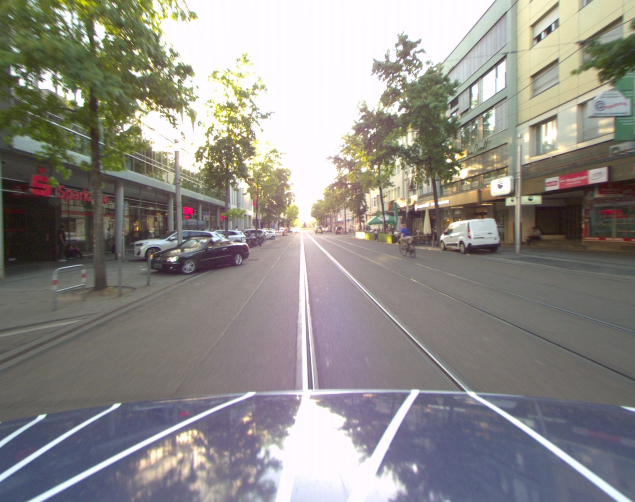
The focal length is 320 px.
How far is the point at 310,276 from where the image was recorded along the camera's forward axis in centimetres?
1086

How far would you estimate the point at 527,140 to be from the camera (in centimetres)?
1969

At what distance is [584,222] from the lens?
52.8ft

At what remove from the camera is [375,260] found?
15.8 metres

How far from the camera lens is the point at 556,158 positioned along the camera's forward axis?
57.7 feet

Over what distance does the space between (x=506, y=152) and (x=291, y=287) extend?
19.9 metres

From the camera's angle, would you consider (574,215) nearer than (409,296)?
No

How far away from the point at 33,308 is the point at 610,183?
18.3 m

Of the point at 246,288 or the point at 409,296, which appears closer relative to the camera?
the point at 409,296

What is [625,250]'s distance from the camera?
46.7ft

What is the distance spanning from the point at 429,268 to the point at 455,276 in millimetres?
1897

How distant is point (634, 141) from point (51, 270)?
24.6m

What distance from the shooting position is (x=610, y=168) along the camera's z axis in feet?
39.5

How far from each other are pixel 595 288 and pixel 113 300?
12.3m

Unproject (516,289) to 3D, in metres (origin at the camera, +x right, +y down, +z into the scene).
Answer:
(5.11, 0.98, 8.46)

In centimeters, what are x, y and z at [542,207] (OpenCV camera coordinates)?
(1419, -278, 2046)

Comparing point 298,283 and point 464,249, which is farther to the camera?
point 464,249

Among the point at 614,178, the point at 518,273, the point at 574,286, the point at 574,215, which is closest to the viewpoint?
the point at 574,286

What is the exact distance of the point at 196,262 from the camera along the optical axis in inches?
467

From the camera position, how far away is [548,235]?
67.4ft

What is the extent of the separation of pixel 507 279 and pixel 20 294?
13.6m

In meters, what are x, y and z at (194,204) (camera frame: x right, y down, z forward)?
(-11.94, -4.49, 30.07)

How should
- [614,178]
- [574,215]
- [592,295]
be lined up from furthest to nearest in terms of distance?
[574,215] > [614,178] > [592,295]
